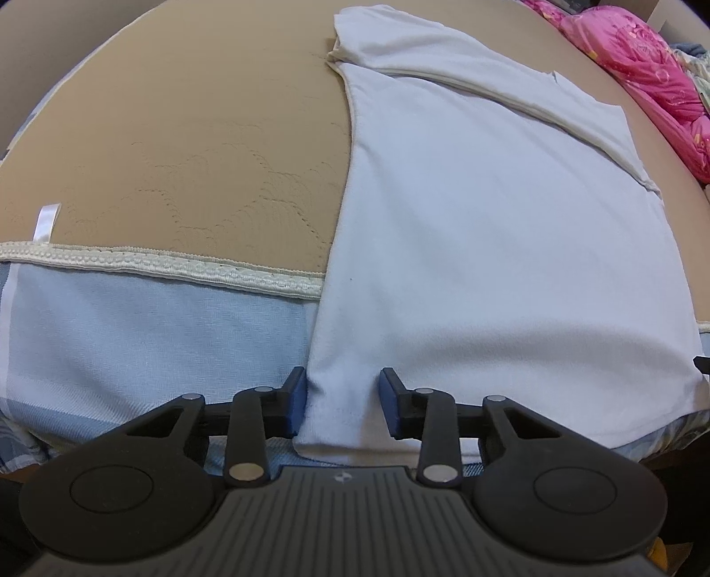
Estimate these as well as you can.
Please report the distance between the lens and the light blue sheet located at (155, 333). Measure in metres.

Its depth is about 0.152 metres.

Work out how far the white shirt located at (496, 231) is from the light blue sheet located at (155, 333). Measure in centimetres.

It comes to 22.3 centimetres.

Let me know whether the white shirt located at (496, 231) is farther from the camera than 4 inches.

yes

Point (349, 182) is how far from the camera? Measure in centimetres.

20.6 centimetres or so.

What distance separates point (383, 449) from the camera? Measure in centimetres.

I'd estimate 14.5 centimetres.

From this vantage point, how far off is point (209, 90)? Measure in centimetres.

Close to 23.5 centimetres.

